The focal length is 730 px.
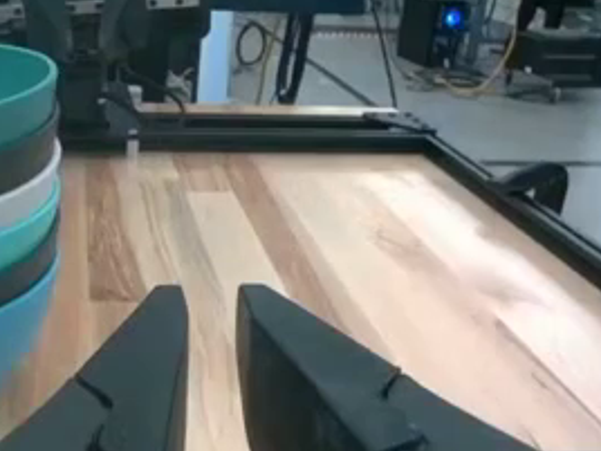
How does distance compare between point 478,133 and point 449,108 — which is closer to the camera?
point 478,133

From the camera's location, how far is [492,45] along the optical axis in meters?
5.63

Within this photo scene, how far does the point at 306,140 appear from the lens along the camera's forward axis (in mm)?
783

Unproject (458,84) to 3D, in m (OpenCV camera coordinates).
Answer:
(1.054, -0.988, 5.342)

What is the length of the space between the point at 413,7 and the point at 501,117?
1228 mm

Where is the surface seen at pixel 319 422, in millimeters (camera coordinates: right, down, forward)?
(1, 19, 75)

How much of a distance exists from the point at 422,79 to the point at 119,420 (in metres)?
5.42

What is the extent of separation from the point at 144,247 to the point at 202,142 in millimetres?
243

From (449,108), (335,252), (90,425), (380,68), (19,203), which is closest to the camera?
(90,425)

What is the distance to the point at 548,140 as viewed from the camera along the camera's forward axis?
425.6cm

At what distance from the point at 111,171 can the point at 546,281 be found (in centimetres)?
36.8

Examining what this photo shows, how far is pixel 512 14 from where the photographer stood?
571.7cm

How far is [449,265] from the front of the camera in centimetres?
57.4

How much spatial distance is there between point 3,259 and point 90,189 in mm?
336

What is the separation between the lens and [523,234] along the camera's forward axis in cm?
65.2

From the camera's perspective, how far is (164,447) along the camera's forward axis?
0.202ft

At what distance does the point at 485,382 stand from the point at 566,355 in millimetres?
68

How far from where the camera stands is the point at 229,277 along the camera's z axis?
0.51m

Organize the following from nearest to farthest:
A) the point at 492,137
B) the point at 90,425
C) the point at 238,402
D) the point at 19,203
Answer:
the point at 90,425 < the point at 19,203 < the point at 238,402 < the point at 492,137

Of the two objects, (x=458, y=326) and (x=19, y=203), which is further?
(x=458, y=326)

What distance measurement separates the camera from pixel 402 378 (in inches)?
3.14

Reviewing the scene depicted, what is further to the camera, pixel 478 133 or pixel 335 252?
pixel 478 133

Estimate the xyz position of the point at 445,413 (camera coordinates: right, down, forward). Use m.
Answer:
(0.013, 0.017, 0.072)
